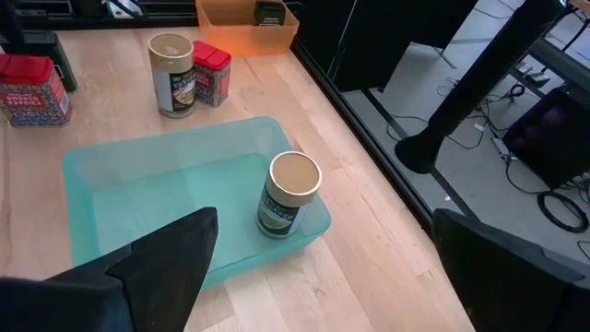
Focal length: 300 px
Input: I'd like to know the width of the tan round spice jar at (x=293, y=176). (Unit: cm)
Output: 5.3 cm
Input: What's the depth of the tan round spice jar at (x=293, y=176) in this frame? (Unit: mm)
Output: 317 mm
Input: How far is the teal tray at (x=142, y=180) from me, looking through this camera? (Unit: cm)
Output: 39.1 cm
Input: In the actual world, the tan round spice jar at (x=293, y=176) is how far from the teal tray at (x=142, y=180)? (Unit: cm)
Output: 21.3 cm
